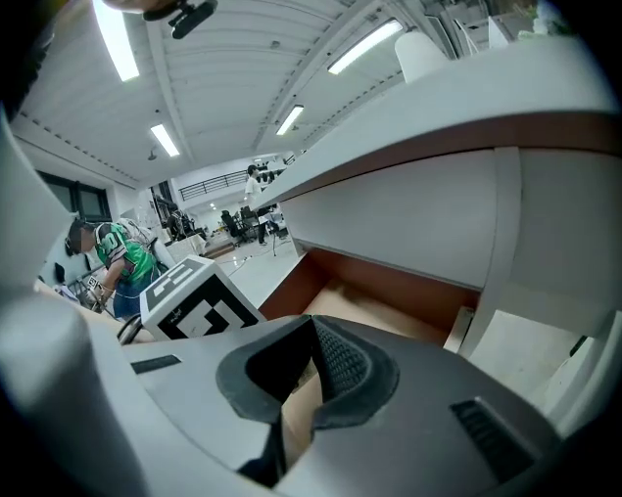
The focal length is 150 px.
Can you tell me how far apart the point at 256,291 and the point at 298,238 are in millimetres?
1437

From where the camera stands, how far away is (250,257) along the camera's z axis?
2.69 metres

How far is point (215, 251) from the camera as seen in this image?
3.59 metres

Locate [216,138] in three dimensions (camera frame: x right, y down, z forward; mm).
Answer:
(-2291, -2663, 2711)

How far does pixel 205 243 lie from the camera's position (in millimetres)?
2638

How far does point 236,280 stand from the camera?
1907mm

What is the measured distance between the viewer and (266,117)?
8.900 feet

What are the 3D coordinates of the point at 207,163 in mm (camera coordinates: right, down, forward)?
(-3013, -2437, 3396)

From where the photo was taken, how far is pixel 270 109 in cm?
241.8

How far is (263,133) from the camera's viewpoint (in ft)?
10.32

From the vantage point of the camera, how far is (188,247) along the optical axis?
76.24 inches

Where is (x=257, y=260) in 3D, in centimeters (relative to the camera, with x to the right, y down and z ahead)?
(-92.2, 21.2, 244.5)

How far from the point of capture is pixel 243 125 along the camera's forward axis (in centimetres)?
268.8
